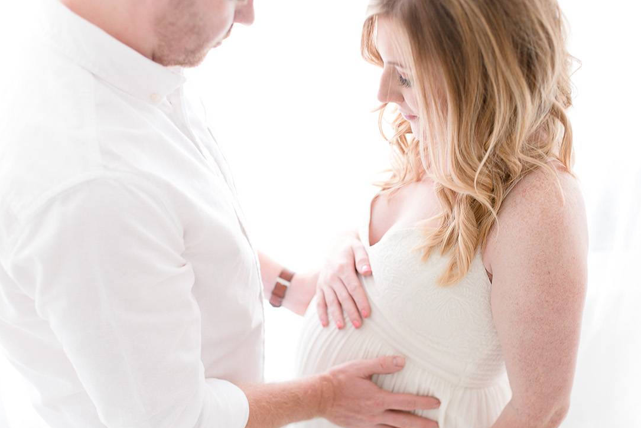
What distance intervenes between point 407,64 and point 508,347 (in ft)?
1.63

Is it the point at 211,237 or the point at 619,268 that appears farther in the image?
the point at 619,268

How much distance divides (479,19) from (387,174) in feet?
1.77

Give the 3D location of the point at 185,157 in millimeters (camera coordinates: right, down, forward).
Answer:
(-199, -83, 999)

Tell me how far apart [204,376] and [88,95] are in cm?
44

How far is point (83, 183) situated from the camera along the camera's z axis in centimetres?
83

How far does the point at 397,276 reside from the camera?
1.23 metres

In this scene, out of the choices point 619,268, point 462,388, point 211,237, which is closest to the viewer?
point 211,237

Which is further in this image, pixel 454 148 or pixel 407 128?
pixel 407 128

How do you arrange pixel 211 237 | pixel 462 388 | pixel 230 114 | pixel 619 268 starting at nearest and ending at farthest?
pixel 211 237, pixel 462 388, pixel 230 114, pixel 619 268

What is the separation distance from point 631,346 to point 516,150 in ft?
4.26

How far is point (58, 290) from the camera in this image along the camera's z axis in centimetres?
84

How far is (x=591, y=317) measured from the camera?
2139 millimetres

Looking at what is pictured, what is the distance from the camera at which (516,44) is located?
1054mm

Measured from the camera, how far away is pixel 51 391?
1.09m

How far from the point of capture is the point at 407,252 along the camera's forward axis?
4.01 feet

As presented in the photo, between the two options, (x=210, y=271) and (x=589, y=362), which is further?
(x=589, y=362)

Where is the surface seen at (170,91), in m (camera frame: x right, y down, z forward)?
(-0.23, -0.18, 1.02)

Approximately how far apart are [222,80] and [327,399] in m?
0.85

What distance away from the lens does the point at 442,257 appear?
1.18 metres

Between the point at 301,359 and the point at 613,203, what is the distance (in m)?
1.23

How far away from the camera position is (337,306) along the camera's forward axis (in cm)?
133

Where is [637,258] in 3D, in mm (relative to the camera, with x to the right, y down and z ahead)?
(958, 136, 2056)
